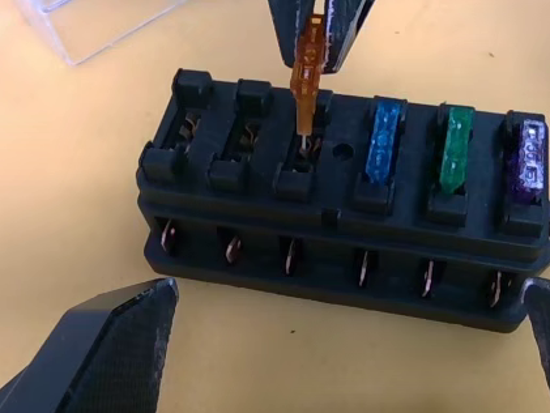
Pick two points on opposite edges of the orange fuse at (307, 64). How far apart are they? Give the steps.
Physical size ~ 2.5 cm
Edges: (296, 132), (316, 14)
Size in pixels = sqrt((316 - 296)**2 + (132 - 14)**2) = 120 px
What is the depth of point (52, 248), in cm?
14.5
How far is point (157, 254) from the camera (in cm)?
13.3
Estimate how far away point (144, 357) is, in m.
0.087
